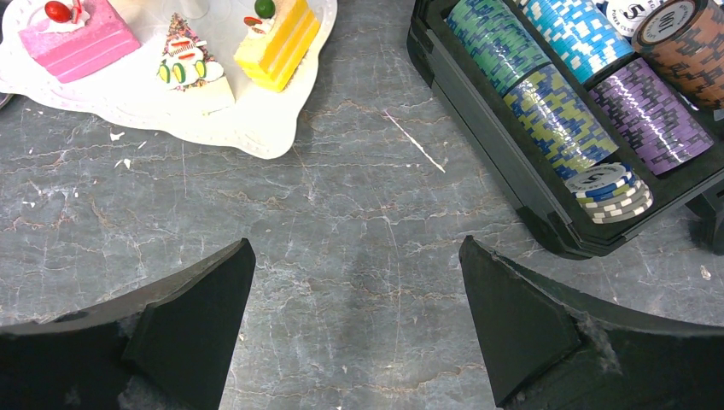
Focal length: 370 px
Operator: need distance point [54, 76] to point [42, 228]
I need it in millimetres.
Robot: About 115 mm, straight-line.
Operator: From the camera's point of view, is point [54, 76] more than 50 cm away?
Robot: nope
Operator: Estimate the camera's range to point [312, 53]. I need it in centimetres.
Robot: 28.1 cm or so.
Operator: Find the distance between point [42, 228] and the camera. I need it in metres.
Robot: The depth is 0.266 m.
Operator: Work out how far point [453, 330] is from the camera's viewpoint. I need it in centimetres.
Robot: Close to 25.2 cm.
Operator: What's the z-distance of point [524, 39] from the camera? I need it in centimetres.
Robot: Looks like 23.1 cm.
